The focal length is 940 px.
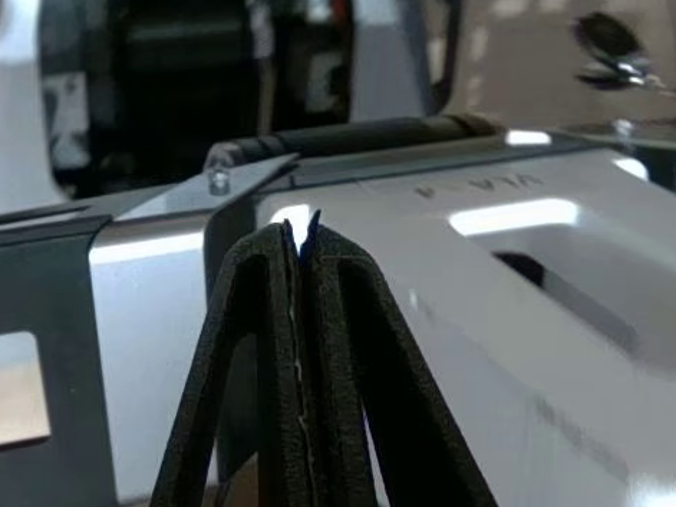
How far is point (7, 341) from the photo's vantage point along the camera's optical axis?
41.3 cm

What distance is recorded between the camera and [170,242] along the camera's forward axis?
1.353 ft

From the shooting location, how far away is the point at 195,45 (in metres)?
0.884

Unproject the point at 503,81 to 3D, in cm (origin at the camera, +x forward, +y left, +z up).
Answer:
(136.4, -22.5, 24.2)

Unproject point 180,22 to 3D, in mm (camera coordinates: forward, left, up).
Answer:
(870, 151, 216)

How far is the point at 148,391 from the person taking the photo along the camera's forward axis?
43.8cm

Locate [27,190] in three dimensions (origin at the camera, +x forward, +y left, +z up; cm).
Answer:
(87.2, 30.1, 6.1)

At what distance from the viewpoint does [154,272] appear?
413mm

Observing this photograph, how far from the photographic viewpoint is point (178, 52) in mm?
882

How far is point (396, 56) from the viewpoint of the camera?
1.002 meters

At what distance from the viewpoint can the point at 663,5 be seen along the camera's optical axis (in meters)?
1.392

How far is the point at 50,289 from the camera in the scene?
404mm
